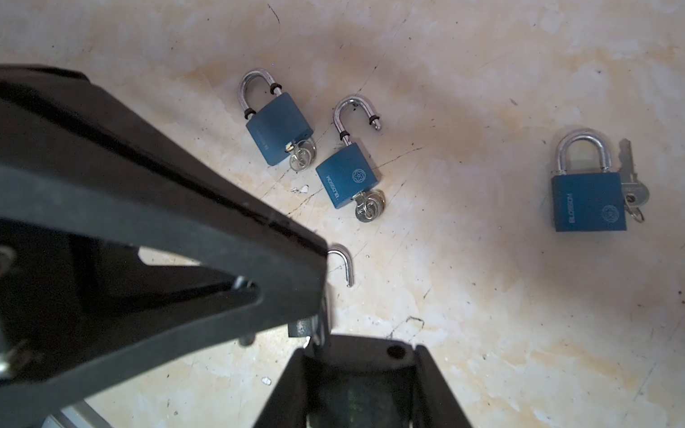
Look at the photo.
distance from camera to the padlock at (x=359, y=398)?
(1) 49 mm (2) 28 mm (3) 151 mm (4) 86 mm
4

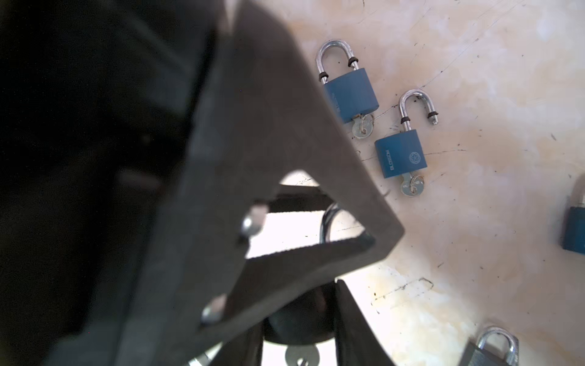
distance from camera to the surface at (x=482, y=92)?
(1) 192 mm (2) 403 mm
1

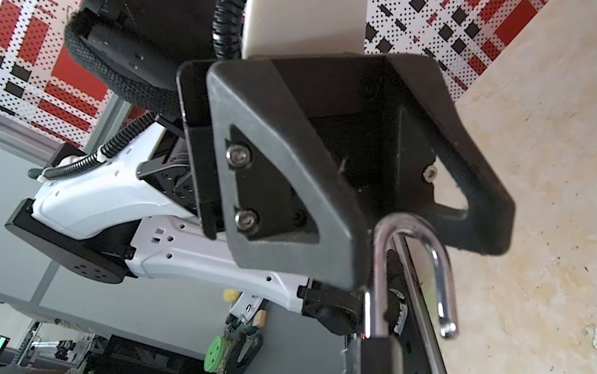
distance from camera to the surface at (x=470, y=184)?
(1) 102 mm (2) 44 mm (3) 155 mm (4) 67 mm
1

